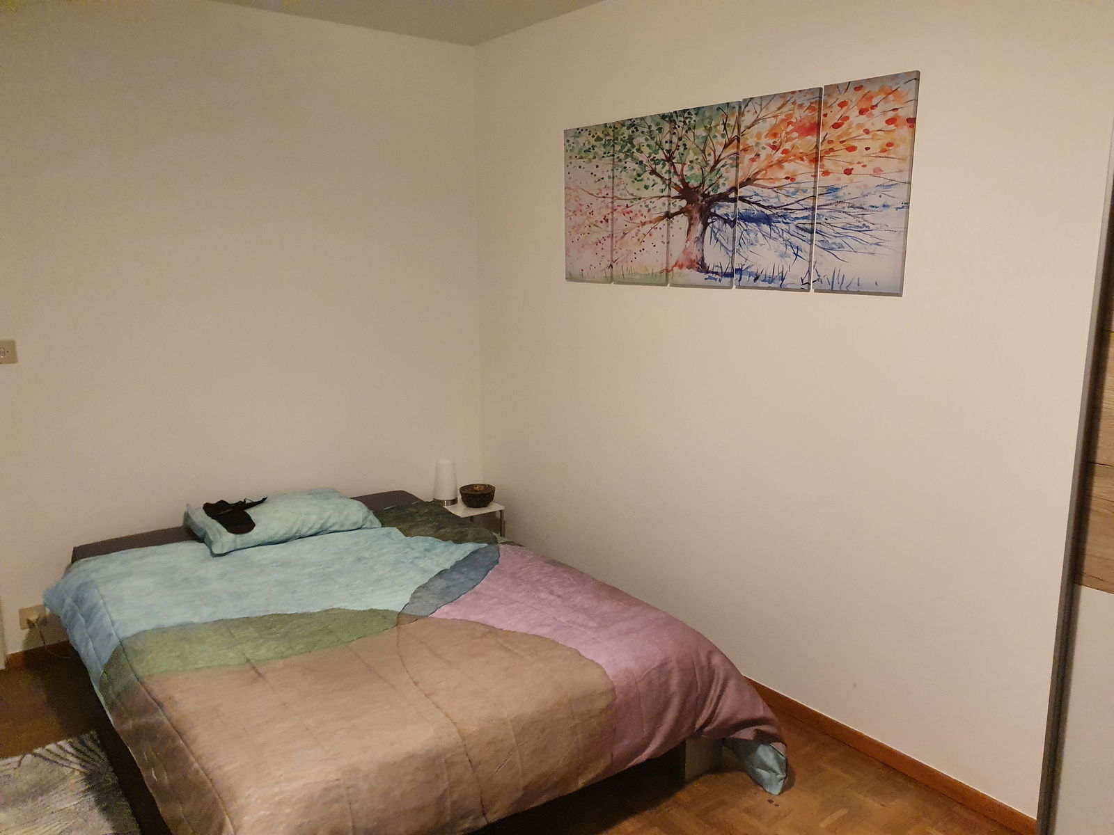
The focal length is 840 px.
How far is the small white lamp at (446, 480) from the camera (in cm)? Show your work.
Edges: (445, 459), (445, 506)
Physical size ≈ 23.4 cm
Size in the image = 506 - 459 = 47 px
Distance = focal length * physical size / size in the image = 840 * 23.4 / 47 = 418.2 cm
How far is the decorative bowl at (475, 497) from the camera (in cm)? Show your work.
Edges: (459, 495), (495, 495)
Physical size ≈ 17.3 cm
Size in the image = 495 - 459 = 36 px
Distance = focal length * physical size / size in the image = 840 * 17.3 / 36 = 403.7 cm
